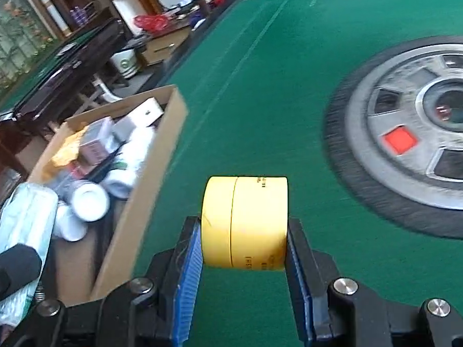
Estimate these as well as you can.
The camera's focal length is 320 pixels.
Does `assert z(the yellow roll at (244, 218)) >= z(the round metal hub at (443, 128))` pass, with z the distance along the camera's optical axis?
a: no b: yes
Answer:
a
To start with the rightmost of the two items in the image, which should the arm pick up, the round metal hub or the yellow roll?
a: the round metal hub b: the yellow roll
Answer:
a
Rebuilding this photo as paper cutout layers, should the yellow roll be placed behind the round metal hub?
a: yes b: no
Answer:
b
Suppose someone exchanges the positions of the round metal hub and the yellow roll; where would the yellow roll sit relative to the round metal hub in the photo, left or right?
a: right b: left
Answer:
a
